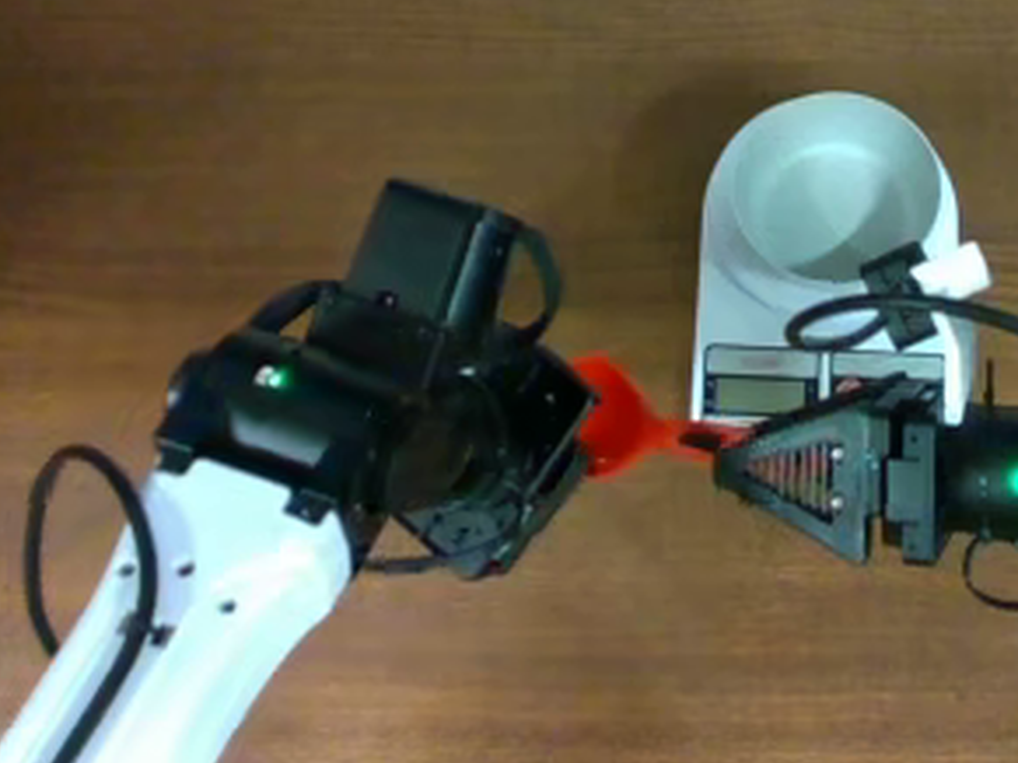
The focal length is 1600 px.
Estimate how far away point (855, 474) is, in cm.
66.6
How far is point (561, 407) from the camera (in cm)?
69.5
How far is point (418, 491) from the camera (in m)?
0.568
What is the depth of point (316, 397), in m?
0.534
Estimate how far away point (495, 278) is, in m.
0.626
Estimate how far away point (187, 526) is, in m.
0.502
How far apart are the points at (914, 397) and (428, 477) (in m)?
0.212
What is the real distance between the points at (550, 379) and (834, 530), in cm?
14.0
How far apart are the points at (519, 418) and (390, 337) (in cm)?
10.9
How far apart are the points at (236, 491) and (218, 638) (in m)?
0.049
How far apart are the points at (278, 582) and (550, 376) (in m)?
0.216
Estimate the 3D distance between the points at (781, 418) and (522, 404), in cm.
12.4
